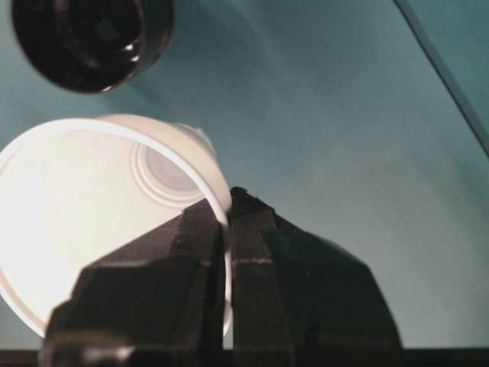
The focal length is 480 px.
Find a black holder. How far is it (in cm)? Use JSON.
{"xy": [88, 39], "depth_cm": 29.8}
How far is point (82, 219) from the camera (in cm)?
15.1
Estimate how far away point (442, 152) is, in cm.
31.6
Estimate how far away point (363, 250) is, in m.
0.352
